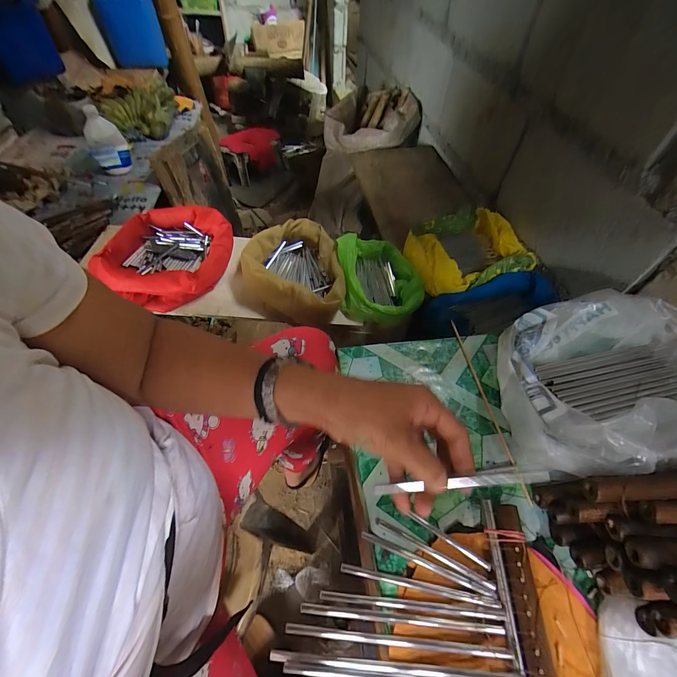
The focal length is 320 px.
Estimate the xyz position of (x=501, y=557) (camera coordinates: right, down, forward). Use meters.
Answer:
(0.150, 0.202, 0.291)

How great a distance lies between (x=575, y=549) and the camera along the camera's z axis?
0.980ft

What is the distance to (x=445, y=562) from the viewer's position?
298 millimetres

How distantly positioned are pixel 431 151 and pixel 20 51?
1.470 meters

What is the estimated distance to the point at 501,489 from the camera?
1.133 ft

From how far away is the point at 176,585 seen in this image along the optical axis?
1.011ft

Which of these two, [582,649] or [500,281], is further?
[500,281]

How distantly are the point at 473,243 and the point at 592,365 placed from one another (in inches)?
17.43

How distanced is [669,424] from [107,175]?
4.158 ft

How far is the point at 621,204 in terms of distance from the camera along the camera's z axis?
51.3 cm

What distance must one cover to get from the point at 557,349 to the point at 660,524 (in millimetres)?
196

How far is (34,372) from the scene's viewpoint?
0.194m

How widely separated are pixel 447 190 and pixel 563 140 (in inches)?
12.10

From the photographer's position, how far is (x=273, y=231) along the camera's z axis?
2.284 ft

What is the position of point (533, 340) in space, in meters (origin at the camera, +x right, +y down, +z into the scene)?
(0.239, 0.002, 0.388)

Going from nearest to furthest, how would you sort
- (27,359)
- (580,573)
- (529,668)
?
1. (27,359)
2. (529,668)
3. (580,573)

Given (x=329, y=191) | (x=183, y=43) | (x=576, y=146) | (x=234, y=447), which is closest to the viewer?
(x=234, y=447)

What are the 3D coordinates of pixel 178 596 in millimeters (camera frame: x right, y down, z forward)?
(-156, 251, 308)

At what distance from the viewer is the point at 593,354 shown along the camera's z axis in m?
0.414

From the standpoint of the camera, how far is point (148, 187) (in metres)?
0.881

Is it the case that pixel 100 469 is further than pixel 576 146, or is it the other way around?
pixel 576 146

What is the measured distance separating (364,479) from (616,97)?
724 millimetres

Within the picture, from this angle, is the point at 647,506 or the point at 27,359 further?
the point at 647,506
